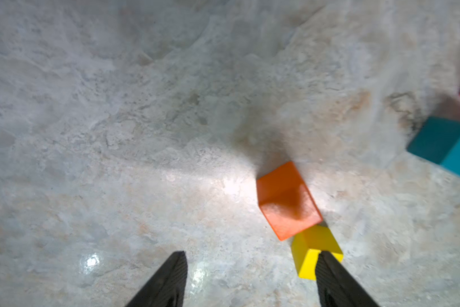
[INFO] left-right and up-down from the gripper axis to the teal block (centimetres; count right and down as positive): 11.3, -4.4
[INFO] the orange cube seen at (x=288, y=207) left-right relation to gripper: right
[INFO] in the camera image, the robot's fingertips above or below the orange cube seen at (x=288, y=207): below
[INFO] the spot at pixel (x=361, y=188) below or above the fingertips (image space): above
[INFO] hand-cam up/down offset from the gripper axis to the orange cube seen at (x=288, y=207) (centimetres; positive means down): -1.3
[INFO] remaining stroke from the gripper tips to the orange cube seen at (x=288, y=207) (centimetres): 2.2
